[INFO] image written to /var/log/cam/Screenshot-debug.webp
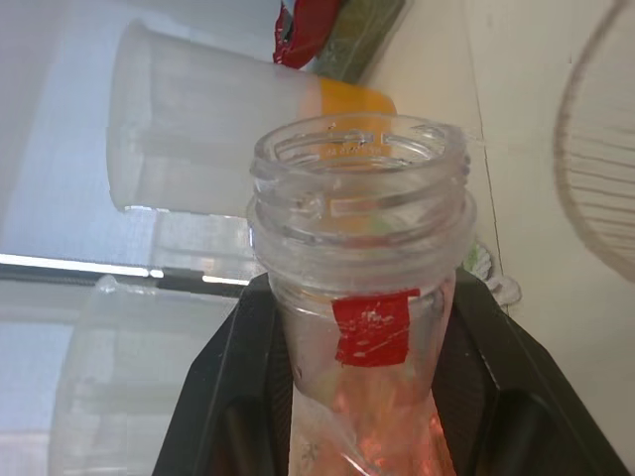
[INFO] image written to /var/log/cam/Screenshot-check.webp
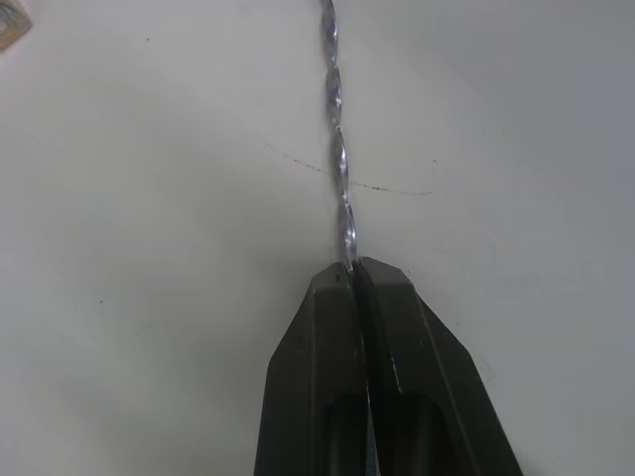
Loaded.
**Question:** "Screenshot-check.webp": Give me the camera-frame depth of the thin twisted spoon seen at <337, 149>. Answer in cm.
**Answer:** The thin twisted spoon seen at <337, 149> lies at roughly 10.8 centimeters from the camera.

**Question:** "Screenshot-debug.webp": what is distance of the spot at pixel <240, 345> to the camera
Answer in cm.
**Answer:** The depth at the spot at pixel <240, 345> is 6.2 centimeters.

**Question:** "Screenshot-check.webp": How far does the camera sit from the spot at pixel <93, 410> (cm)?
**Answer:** The spot at pixel <93, 410> sits 10.0 centimeters from the camera.

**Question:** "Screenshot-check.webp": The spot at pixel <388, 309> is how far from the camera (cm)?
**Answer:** The spot at pixel <388, 309> has a depth from the camera of 7.0 centimeters.

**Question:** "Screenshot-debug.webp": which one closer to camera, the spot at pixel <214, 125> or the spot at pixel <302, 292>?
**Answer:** Looking at the spot at pixel <214, 125> and the spot at pixel <302, 292>, the camera sits closer to the spot at pixel <302, 292>.

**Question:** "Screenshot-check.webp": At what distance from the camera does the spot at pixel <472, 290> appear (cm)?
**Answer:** Looking through the camera, the spot at pixel <472, 290> is about 9.6 centimeters away.

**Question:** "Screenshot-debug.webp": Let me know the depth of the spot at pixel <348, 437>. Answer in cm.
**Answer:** The camera is separated from the spot at pixel <348, 437> by 7.6 centimeters.

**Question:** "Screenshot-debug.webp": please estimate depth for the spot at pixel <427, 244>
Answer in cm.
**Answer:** The spot at pixel <427, 244> has a depth from the camera of 6.1 centimeters.

